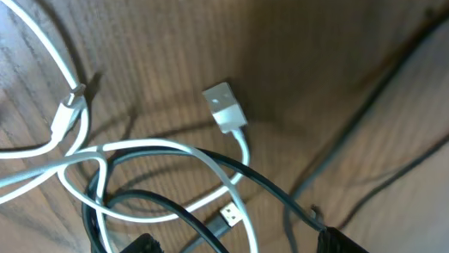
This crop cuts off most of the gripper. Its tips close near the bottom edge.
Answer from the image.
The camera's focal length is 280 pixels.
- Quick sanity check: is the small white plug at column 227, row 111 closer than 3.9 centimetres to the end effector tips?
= No
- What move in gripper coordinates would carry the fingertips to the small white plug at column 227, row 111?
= 0.4 centimetres to the left, 2.7 centimetres up and 6.3 centimetres forward
